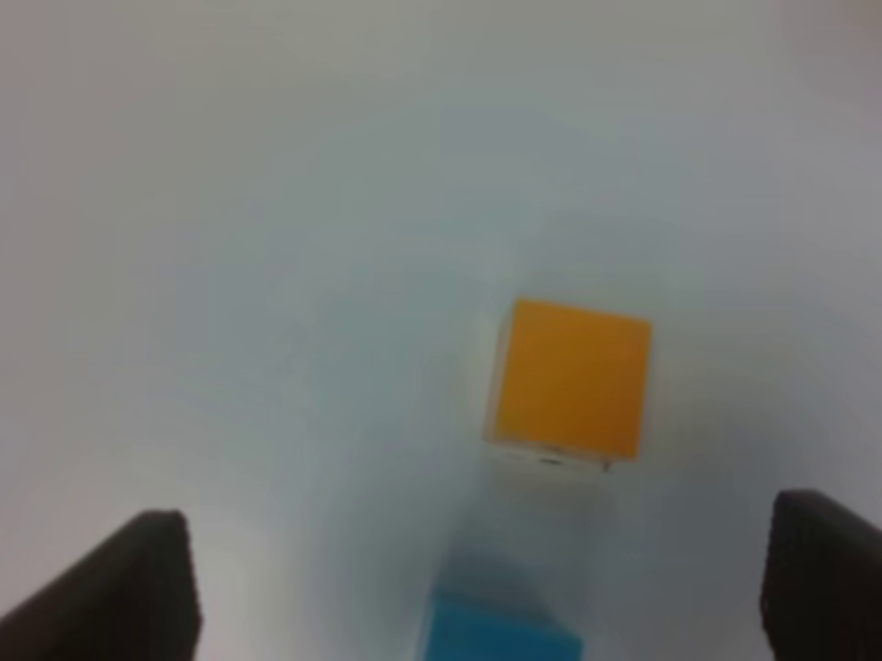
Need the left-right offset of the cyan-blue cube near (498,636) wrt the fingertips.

right 1.1 centimetres

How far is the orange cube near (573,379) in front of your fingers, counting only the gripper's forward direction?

11.1 centimetres

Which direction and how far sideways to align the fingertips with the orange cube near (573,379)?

right 3.4 centimetres

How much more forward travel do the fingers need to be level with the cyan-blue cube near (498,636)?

7.3 centimetres

